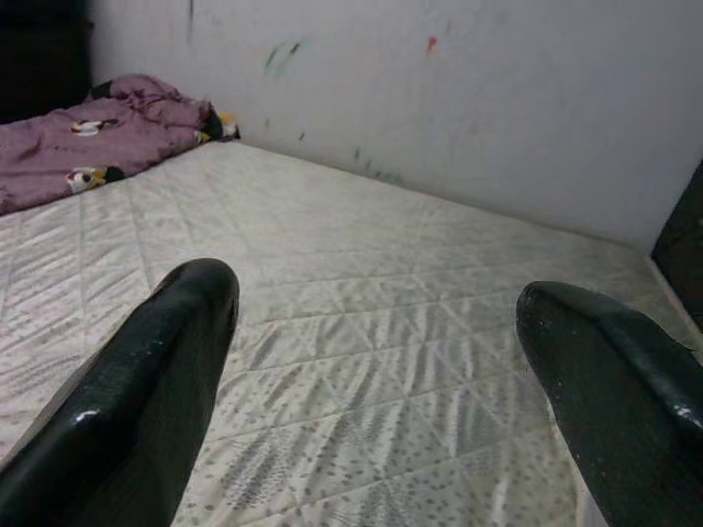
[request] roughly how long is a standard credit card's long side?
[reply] A standard credit card is about 8.6 cm long.
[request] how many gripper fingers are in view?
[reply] There are two gripper fingers in view.
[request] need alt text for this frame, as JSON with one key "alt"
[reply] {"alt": "Gripper view of a pale quilted mattress against a marked white wall, with a bunched purple cartoon-print cloth at the far left"}
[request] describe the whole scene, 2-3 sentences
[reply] A pale quilted mattress or pad with a small printed pattern fills most of the view, up against a white wall with green and red marks on it. A bunched purple cloth with cartoon figures lies at the far left. Two dark gripper fingers reach in from the bottom corners, with nothing between them but the bedding.
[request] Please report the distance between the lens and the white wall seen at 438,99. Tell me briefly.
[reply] About 119.9 centimeters.
